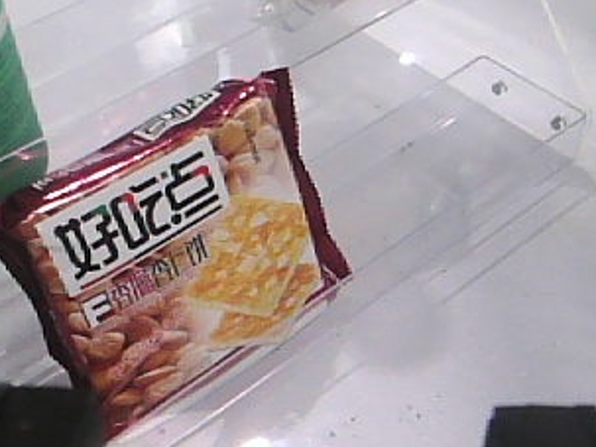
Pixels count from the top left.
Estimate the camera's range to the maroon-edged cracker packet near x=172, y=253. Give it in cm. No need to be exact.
40
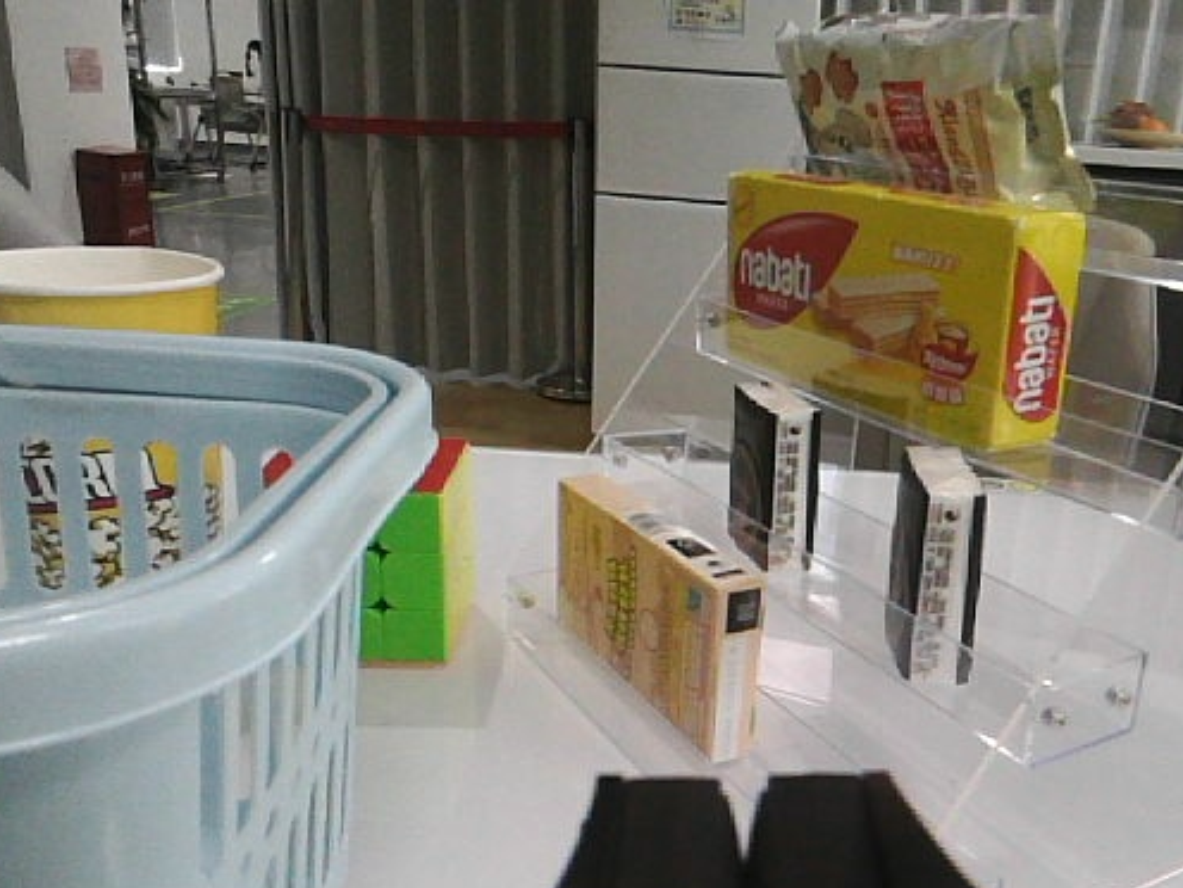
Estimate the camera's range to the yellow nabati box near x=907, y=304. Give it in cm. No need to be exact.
48
